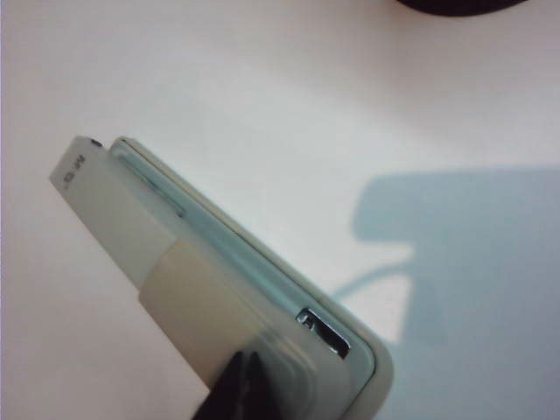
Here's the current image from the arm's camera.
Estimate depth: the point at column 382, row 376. Estimated at 12.8 centimeters.
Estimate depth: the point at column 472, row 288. Estimated at 12.2 centimeters.
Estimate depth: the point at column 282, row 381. Estimated at 10.0 centimeters.
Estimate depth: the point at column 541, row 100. Estimated at 12.3 centimeters.
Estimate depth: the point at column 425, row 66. Estimated at 13.8 centimeters.
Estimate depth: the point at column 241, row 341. Estimated at 10.8 centimeters.
